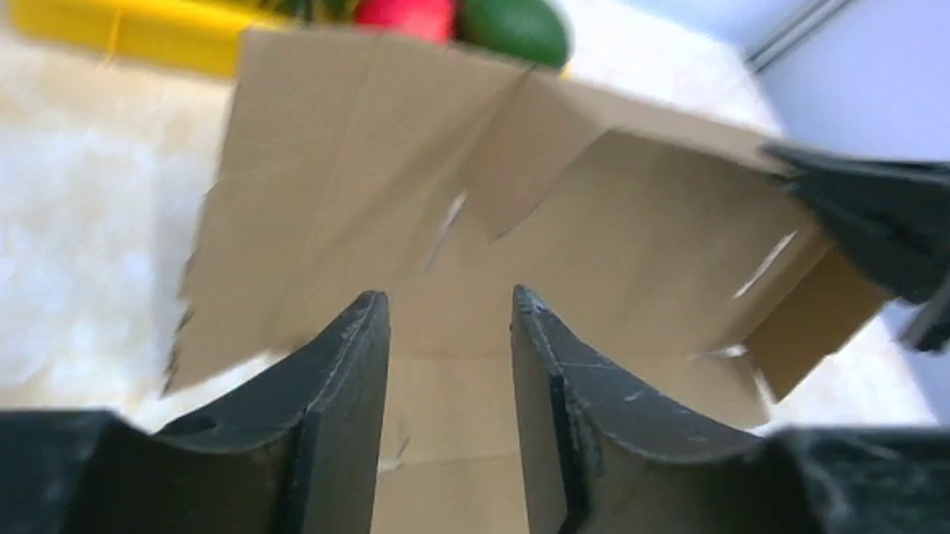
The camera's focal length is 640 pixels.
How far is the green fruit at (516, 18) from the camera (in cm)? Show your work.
Physical size ≈ 7.7 cm
Edge pixels: (461, 2), (570, 34)
Size in the image = √((570 − 461)² + (34 − 2)²) = 114 px
Depth = focal length × physical size / size in the image = 640 × 7.7 / 114 = 43.2 cm
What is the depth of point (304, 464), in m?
0.063
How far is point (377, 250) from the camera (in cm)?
30.5
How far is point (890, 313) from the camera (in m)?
0.698
